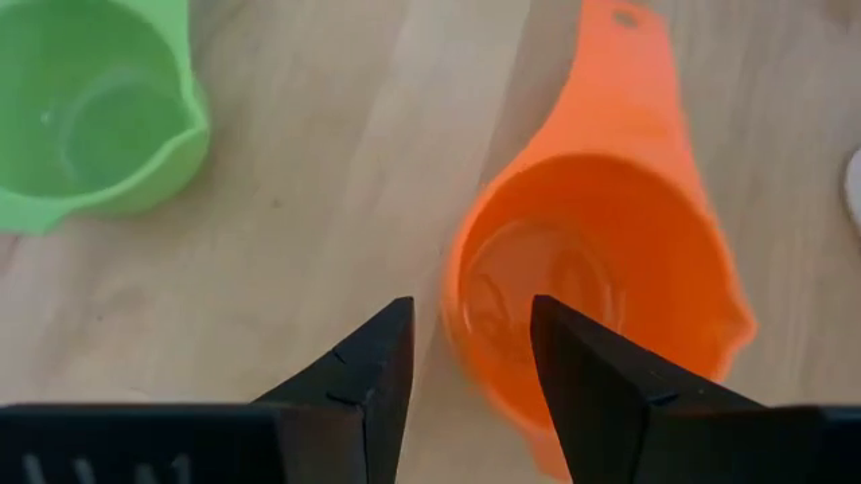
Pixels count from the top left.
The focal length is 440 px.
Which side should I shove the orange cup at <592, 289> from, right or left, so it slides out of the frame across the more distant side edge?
right
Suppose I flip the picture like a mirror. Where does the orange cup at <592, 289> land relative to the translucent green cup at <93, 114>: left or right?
left
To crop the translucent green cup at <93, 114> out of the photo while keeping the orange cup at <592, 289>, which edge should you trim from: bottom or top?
top
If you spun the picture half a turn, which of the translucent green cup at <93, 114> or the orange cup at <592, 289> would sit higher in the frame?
the orange cup
